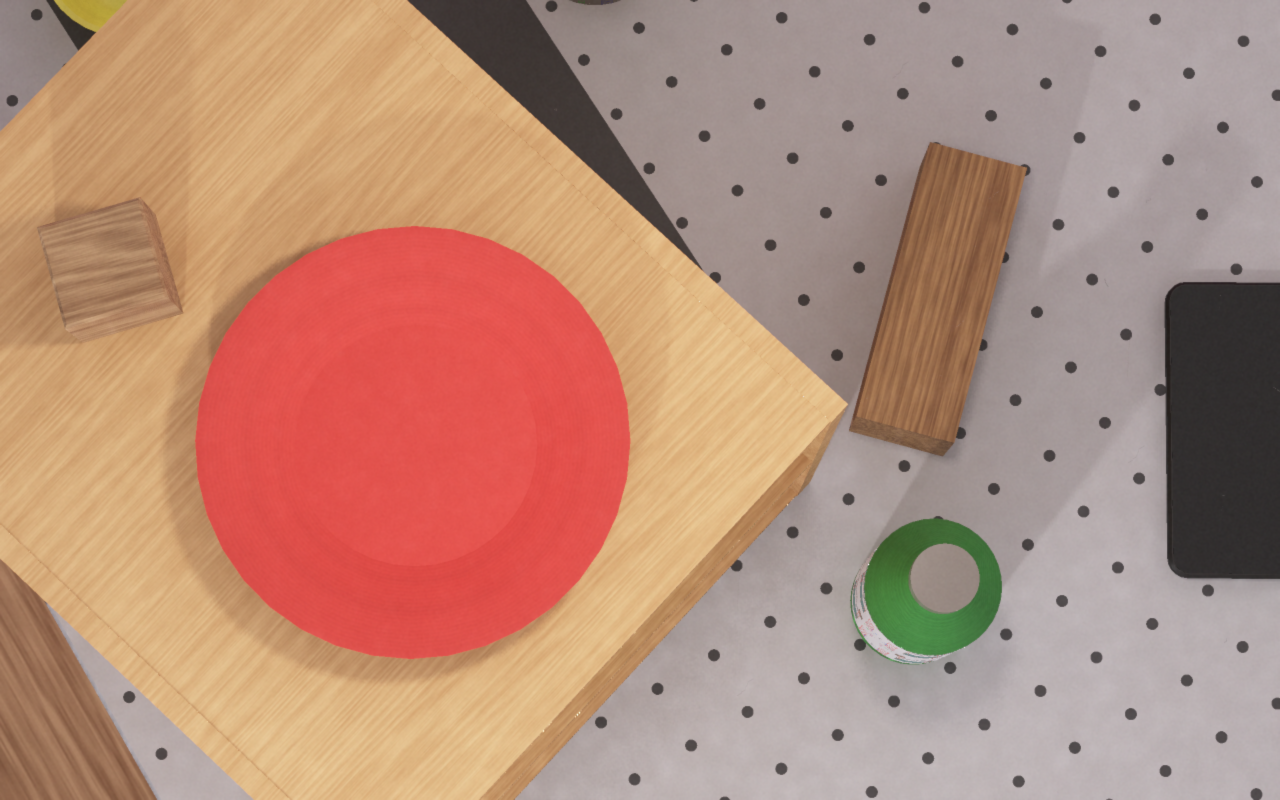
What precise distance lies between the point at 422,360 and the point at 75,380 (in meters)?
0.137

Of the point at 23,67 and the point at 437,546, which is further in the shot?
the point at 23,67

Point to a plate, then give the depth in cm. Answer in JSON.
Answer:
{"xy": [412, 442], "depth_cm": 125.7}

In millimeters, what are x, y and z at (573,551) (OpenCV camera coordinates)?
(-26, 58, 1239)

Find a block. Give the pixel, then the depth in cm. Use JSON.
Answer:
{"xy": [938, 299], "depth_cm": 153.0}

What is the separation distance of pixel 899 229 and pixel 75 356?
488mm

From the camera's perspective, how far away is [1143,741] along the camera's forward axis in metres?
1.567

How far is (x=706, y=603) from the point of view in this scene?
62.07 inches

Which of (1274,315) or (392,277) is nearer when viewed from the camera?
(392,277)

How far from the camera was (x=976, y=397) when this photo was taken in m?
1.588

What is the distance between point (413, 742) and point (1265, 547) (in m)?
0.513

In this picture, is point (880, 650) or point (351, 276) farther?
point (880, 650)

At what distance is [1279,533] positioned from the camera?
1571 mm

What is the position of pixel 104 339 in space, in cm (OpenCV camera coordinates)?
(-21.1, -2.4, 126.7)

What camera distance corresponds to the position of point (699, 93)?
1.607 metres

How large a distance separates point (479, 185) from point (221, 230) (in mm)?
104

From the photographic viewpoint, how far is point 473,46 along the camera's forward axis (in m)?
1.611

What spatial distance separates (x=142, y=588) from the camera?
4.117ft

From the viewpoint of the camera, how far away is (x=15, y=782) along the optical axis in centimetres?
244.8
